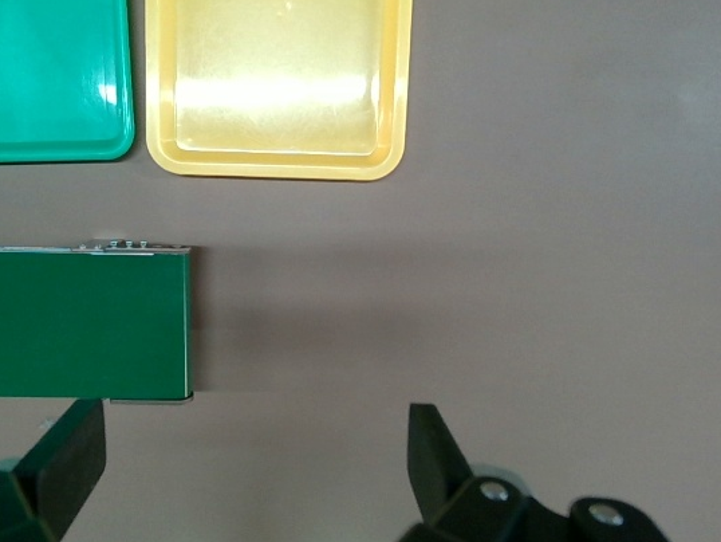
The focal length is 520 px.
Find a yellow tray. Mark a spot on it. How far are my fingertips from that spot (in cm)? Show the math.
Where the fingertips would meet: pixel (261, 415), depth ≈ 16.4 cm
Yellow tray: pixel (279, 2), depth ≈ 53.7 cm
Forward = object depth − fingertip depth = 53.7 − 16.4 = 37.3 cm
Right of the fingertips ≈ -0.6 cm
Down from the fingertips ≈ -29.2 cm
Straight-line distance = √(forward² + right² + down²) = √(37.3² + (-0.6)² + (-29.2)²) = 47.4 cm
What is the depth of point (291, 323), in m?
0.58
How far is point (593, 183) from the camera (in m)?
0.56
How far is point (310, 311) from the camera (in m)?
0.58
